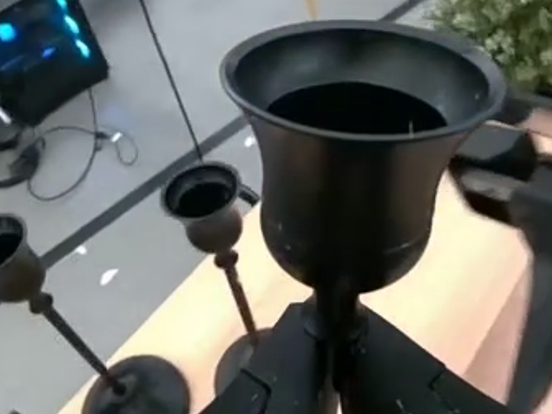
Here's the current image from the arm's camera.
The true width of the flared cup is 33 mm.
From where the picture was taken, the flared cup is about 67 mm away.
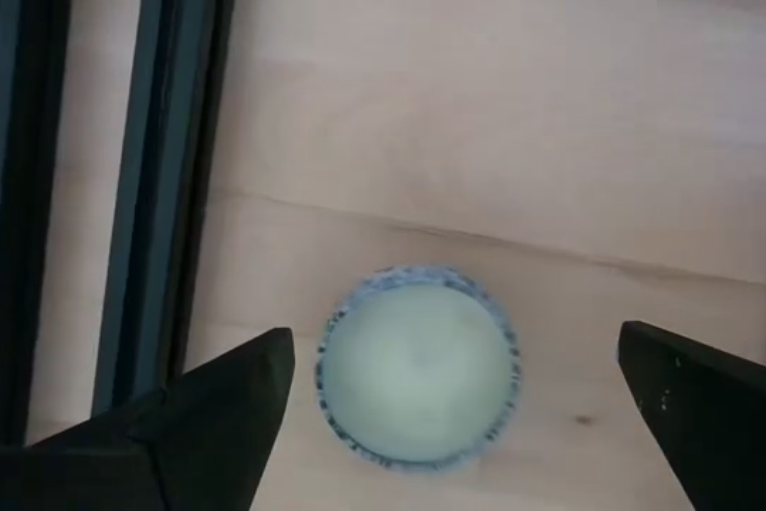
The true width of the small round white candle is 60 mm.
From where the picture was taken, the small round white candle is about 137 mm away.
